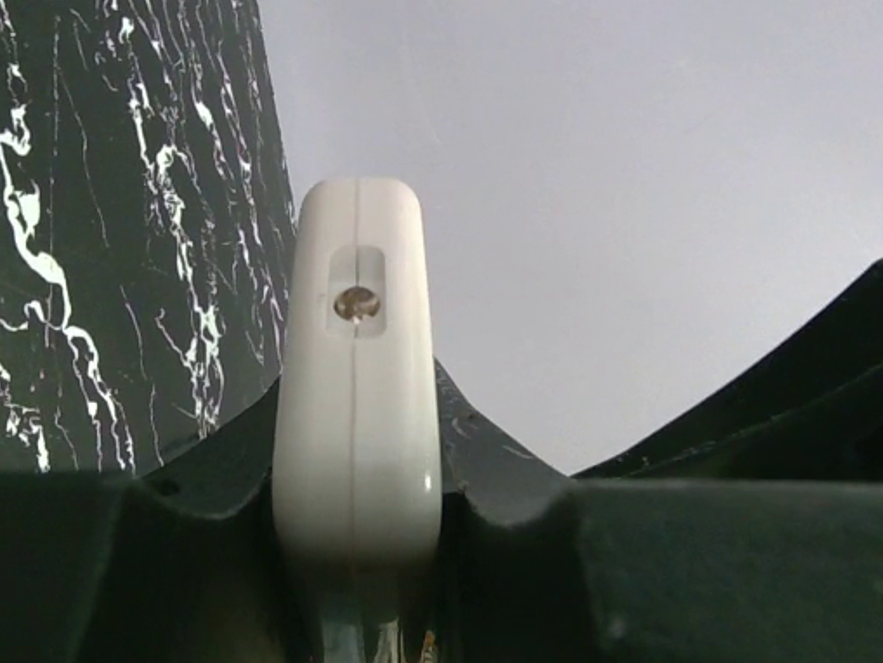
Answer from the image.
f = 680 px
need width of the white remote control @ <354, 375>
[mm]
I'd estimate 16 millimetres.

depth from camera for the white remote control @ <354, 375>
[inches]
Around 2.7 inches.

